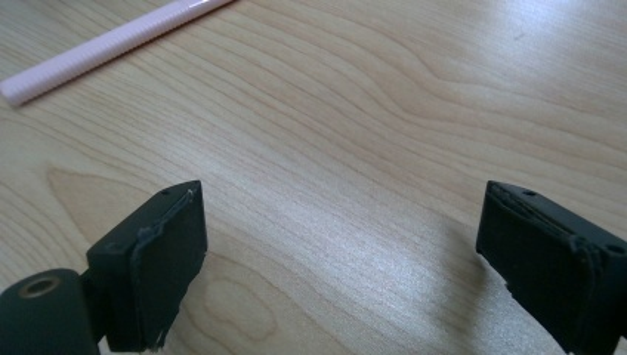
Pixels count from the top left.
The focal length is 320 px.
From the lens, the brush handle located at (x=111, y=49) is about 5.7in away.
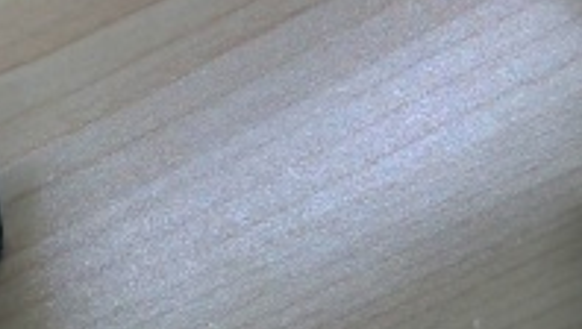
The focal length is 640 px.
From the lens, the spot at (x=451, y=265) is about 4.0in away.
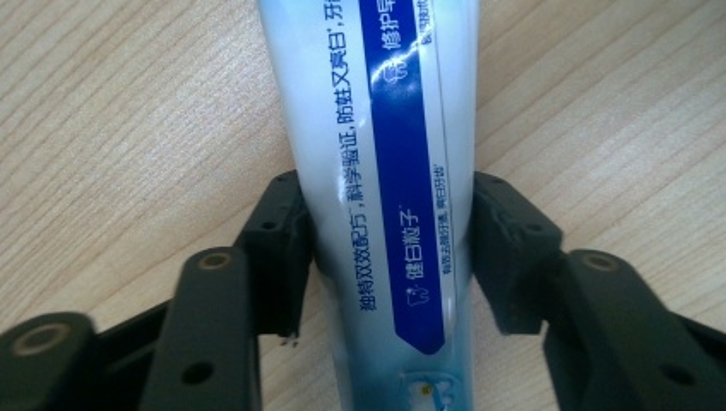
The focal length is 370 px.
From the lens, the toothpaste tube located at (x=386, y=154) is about 2.7in away.
